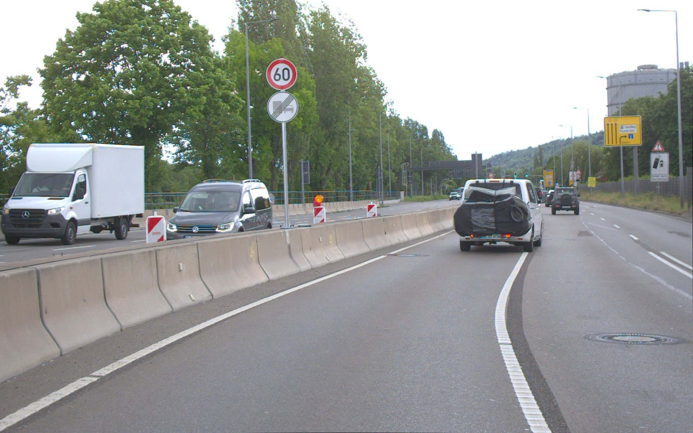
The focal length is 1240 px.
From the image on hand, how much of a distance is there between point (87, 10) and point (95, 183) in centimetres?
2891

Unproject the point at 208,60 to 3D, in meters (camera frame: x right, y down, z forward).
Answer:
(-6.94, -7.74, 63.46)

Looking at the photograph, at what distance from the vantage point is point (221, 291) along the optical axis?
56.5 ft

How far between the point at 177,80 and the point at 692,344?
184 feet

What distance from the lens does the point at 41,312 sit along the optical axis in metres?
10.9

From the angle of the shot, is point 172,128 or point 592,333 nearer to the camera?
point 592,333

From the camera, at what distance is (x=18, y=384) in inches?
381

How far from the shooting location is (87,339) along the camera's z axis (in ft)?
38.3

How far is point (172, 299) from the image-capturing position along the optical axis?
49.2 feet

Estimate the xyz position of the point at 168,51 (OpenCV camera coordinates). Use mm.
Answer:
(-8811, -7986, 61943)

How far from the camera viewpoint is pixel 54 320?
11216 millimetres

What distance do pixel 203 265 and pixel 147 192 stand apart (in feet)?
81.0

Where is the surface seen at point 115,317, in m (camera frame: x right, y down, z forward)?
(-2.38, 1.09, 12.91)

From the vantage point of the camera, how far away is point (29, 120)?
167ft

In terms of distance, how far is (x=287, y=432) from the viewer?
7.94 m

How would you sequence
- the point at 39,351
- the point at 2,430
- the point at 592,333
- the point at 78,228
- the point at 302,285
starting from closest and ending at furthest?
1. the point at 2,430
2. the point at 39,351
3. the point at 592,333
4. the point at 302,285
5. the point at 78,228

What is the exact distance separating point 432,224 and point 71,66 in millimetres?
27524

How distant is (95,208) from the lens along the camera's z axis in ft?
121

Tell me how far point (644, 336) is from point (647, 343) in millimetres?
775

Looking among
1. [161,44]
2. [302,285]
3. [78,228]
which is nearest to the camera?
[302,285]

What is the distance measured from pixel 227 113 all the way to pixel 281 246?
44.9 m

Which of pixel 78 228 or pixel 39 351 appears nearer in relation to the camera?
pixel 39 351
